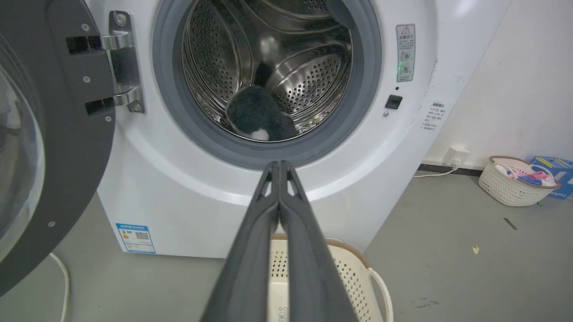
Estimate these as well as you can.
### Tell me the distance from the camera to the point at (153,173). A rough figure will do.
about 391 millimetres

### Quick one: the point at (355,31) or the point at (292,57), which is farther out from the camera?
the point at (292,57)

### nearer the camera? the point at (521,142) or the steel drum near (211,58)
the steel drum near (211,58)

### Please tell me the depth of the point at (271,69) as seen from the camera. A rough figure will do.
about 672 millimetres

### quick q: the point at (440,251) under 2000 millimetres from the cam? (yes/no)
yes

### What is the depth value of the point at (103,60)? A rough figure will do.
about 258 millimetres

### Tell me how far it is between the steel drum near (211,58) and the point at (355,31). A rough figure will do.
about 474 millimetres

